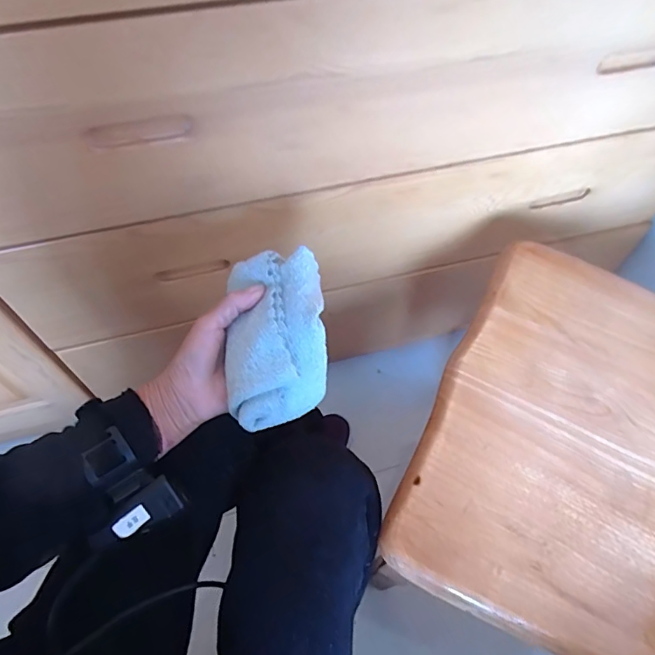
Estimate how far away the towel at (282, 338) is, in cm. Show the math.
Opposite edges: (266, 251), (280, 425)
True size ≈ 14.3 cm
Size in pixels = √((280 - 266)² + (425 - 251)²) = 175 px
Focal length ≈ 480 px
Distance = focal length · true size / size in pixels = 480 · 14.3 / 175 = 39.2 cm
